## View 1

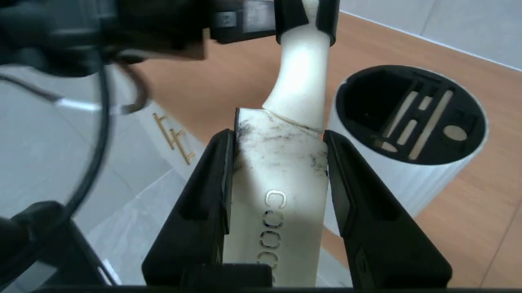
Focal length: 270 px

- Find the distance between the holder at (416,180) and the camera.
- From the viewpoint of this photo, the holder at (416,180) is 24.9 cm away.
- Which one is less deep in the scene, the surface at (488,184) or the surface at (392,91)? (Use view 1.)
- Comparing the surface at (488,184) with the surface at (392,91), the nearer to the camera is the surface at (392,91).
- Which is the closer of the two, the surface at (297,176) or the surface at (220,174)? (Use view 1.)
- Of the surface at (297,176) and the surface at (220,174), the camera is closer to the surface at (220,174).
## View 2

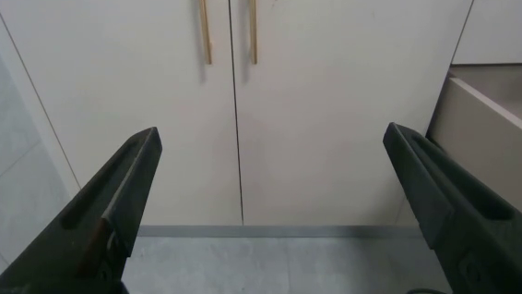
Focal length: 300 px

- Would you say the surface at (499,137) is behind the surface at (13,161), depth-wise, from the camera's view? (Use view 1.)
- nope
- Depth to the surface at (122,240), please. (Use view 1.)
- The depth at the surface at (122,240) is 131.6 cm.
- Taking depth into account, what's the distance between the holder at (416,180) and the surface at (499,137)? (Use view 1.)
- Taking depth into account, the holder at (416,180) and the surface at (499,137) are 38.1 cm apart.
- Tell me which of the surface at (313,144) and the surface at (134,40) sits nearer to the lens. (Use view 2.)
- Of the surface at (313,144) and the surface at (134,40), the one in front from the camera's view is the surface at (134,40).
